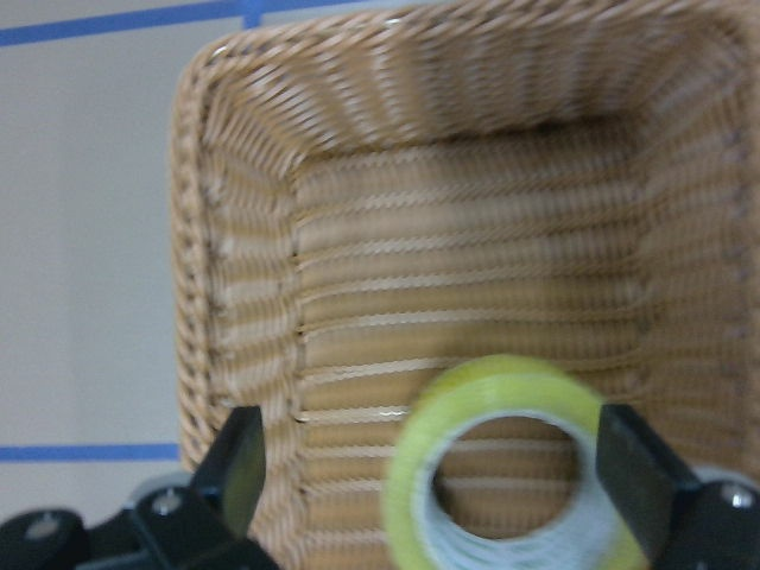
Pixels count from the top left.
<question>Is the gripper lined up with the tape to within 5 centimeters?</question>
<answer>Yes</answer>
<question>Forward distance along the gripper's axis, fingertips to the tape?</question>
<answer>7.2 centimeters</answer>
